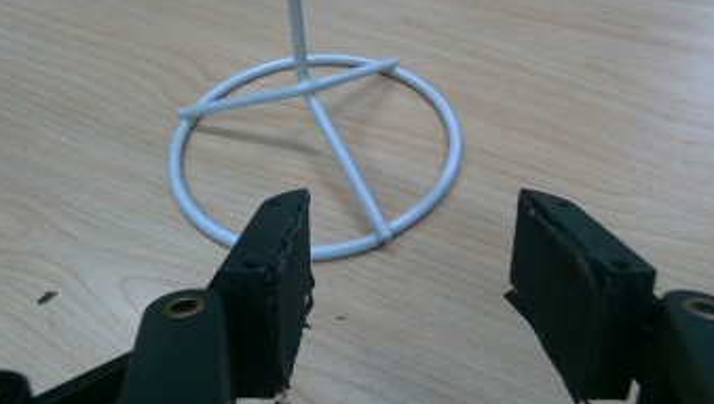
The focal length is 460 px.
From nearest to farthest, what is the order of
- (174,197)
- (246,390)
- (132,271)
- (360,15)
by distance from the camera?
1. (246,390)
2. (132,271)
3. (174,197)
4. (360,15)

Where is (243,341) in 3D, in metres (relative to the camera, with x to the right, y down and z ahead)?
(-0.018, 0.022, 0.074)

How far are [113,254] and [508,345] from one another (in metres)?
0.152

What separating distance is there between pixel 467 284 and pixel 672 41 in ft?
0.727

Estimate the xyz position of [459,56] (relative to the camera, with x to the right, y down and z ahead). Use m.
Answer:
(0.060, -0.085, 0.265)

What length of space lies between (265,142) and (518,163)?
4.71 inches

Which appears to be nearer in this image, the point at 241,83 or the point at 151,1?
the point at 241,83

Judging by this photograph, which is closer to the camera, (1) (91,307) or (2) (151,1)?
(1) (91,307)

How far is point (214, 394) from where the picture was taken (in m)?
0.053

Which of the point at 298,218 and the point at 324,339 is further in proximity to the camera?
the point at 324,339

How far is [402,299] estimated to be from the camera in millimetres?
166

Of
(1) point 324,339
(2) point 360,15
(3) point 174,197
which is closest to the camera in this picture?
(1) point 324,339

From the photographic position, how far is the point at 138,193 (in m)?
0.205

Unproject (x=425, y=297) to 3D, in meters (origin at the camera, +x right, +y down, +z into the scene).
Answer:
(0.025, 0.034, 0.166)

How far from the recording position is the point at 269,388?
0.076m

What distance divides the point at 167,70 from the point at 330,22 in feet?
0.341

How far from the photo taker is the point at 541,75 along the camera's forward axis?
0.251m

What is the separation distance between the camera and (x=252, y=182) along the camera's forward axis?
0.676 ft

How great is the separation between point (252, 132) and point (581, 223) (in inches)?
6.92

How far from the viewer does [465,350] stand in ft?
0.502

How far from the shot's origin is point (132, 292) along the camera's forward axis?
6.79 inches

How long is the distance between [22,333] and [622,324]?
185mm

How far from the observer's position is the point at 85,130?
0.234 meters
